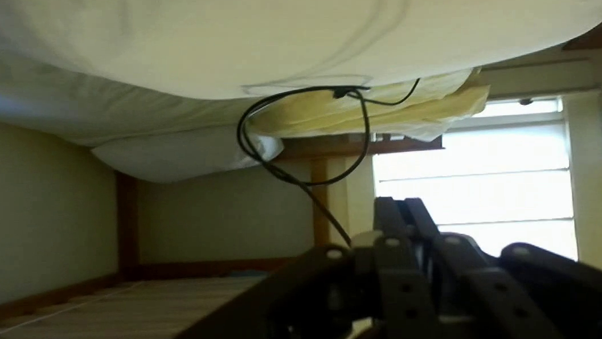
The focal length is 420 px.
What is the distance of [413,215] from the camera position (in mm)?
147

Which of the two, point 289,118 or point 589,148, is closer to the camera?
point 289,118

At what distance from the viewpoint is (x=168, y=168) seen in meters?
1.67

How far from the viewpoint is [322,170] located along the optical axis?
189.9cm

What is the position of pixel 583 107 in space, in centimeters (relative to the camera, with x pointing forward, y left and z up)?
(184.0, -129.3, 28.5)

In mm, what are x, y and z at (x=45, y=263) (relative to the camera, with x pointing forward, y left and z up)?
(1562, 913, -338)

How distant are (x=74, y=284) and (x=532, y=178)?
6.505 ft

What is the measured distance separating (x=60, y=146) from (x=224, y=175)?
2.107 ft

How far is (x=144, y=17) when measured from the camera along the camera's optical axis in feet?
1.12

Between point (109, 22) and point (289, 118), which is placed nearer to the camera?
point (109, 22)

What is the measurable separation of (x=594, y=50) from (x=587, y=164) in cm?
51.1

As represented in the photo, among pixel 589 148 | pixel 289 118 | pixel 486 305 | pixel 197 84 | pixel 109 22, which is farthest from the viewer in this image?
pixel 589 148

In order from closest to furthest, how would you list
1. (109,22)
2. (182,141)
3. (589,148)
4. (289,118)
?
(109,22) → (289,118) → (182,141) → (589,148)

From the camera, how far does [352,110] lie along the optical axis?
49.20 inches

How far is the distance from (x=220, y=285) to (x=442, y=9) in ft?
4.94

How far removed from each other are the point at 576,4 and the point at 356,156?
1.52m

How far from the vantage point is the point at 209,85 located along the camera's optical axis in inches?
19.08

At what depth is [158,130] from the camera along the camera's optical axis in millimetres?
1516

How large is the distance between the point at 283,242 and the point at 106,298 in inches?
28.36

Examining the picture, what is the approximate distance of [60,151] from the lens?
1634 millimetres

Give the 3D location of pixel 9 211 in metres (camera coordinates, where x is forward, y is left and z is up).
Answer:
(1.430, 0.947, -0.136)

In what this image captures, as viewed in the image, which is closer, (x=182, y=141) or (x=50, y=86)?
(x=50, y=86)

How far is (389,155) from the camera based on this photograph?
75.43 inches
